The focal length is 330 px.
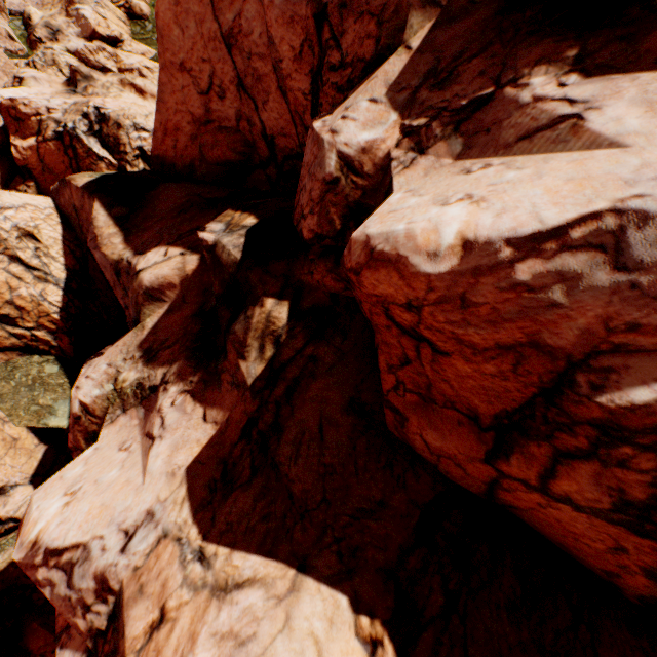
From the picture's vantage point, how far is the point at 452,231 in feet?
20.7

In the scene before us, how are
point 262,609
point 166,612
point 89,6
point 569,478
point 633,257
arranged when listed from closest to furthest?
point 633,257, point 569,478, point 262,609, point 166,612, point 89,6

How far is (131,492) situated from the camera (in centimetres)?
1108

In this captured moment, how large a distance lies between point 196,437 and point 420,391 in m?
8.09

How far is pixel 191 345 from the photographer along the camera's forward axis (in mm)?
14359

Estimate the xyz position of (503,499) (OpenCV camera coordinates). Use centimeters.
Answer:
(410, 400, 769)

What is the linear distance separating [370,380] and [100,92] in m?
33.8

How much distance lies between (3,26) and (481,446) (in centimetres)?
4742

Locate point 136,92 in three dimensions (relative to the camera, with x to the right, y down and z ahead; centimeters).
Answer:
(-1729, -2117, 2952)

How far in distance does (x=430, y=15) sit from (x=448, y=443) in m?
13.3

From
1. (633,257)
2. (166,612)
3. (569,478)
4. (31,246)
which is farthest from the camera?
(31,246)

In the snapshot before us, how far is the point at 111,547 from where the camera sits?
9.89 metres

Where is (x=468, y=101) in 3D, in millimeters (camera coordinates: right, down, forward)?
(3976, -6451, 9320)

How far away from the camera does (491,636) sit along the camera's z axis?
6.75 m

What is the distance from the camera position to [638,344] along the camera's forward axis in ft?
16.9

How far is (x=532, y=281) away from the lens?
5.45 metres

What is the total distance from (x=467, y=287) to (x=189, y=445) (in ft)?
34.7

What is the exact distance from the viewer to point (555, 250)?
5.37 m

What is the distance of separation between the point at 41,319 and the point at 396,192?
23520mm

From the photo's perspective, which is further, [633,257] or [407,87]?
[407,87]

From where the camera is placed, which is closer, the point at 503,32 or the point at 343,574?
the point at 343,574

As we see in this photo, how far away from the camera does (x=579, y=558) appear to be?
24.4 ft

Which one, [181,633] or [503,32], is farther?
[503,32]
